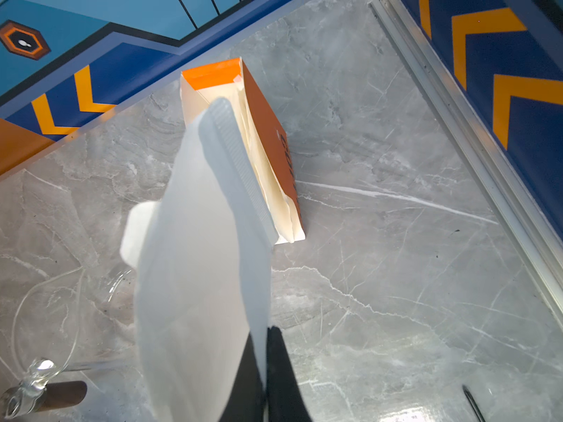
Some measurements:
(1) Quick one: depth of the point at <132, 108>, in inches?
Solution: about 14.0 inches
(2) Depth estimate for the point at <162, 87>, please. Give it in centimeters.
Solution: about 34.9 centimeters
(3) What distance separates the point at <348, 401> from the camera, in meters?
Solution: about 0.240 meters
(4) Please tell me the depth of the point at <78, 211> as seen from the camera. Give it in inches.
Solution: about 13.6 inches
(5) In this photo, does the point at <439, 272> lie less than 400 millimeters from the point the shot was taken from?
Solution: yes
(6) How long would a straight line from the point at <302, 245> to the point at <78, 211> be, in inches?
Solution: about 13.5 inches
